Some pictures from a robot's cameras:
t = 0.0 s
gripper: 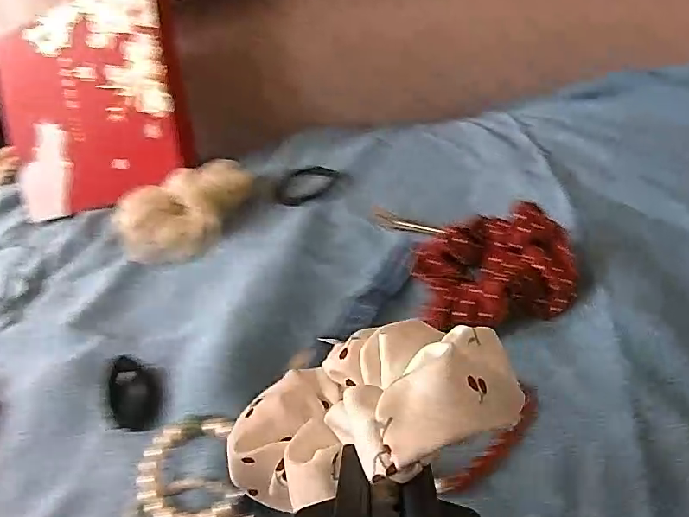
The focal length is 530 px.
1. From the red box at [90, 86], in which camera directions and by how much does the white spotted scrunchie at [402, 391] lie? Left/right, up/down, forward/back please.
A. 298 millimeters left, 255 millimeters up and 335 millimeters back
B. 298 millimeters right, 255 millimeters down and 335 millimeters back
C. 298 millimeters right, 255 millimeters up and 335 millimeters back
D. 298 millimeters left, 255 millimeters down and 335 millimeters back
B. 298 millimeters right, 255 millimeters down and 335 millimeters back
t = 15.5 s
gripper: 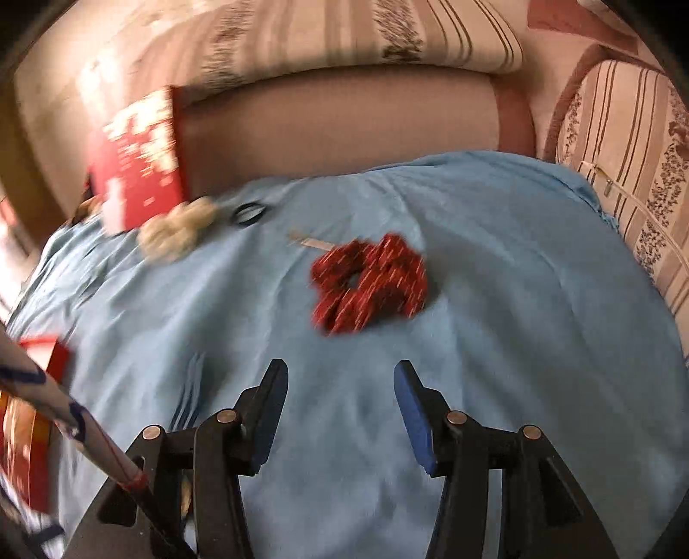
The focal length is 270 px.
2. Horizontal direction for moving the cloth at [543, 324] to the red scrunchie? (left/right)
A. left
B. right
A. left
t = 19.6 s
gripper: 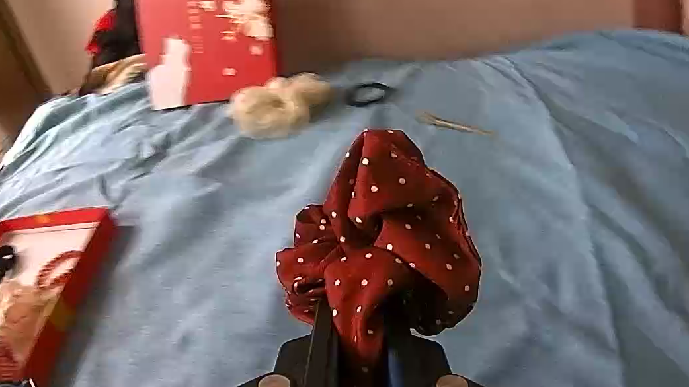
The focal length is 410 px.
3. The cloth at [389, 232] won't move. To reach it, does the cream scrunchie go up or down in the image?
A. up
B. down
B. down
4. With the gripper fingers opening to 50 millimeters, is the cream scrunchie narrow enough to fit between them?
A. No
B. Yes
A. No
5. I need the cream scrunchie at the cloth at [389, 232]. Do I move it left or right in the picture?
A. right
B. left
A. right
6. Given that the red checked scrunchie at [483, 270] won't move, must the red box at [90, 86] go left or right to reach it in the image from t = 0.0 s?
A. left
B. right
B. right
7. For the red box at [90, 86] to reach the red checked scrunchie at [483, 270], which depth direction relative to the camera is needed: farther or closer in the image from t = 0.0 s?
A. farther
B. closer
B. closer
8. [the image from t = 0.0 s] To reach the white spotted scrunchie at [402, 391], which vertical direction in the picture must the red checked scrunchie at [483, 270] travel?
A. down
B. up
A. down
